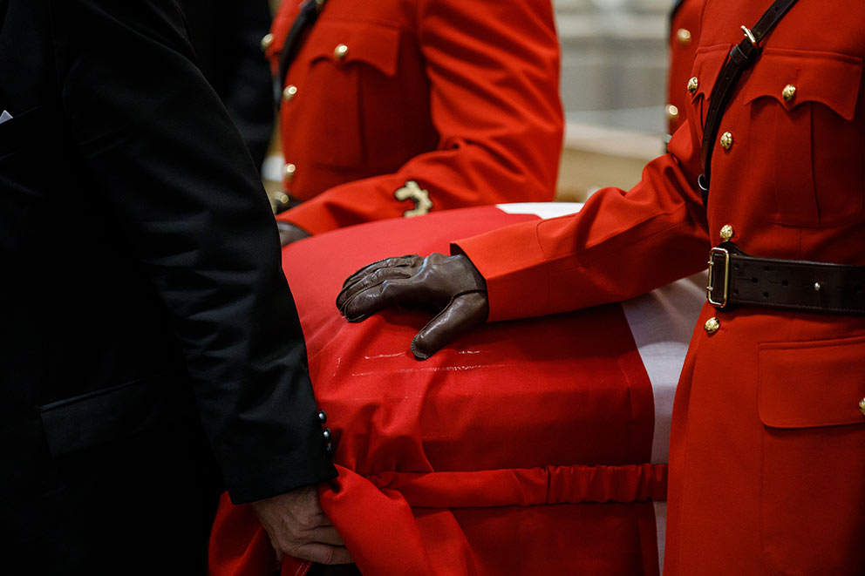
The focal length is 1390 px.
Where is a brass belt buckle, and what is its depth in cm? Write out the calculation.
Location: (712, 276)
Endpoints: (717, 306), (719, 248)
Apparent span = sqrt((719 - 717)**2 + (306 - 248)**2) = 58 px
Actual span ~ 6.4 cm
Distance from the camera = focal length * actual span / apparent span = 1390 * 6.4 / 58 = 153.4 cm
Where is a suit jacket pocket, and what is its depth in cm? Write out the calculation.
Location: (112, 412)
Endpoints: (45, 431), (187, 388)
Apparent span = sqrt((187 - 45)**2 + (431 - 388)**2) = 148 px
Actual span ~ 17.0 cm
Distance from the camera = focal length * actual span / apparent span = 1390 * 17.0 / 148 = 159.7 cm
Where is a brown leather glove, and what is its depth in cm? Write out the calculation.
Location: (424, 292)
Endpoints: (343, 287), (488, 302)
Apparent span = sqrt((488 - 343)**2 + (302 - 287)**2) = 146 px
Actual span ~ 17.8 cm
Distance from the camera = focal length * actual span / apparent span = 1390 * 17.8 / 146 = 169.5 cm
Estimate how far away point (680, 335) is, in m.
1.75
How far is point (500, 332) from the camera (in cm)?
171.4
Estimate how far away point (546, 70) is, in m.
2.24
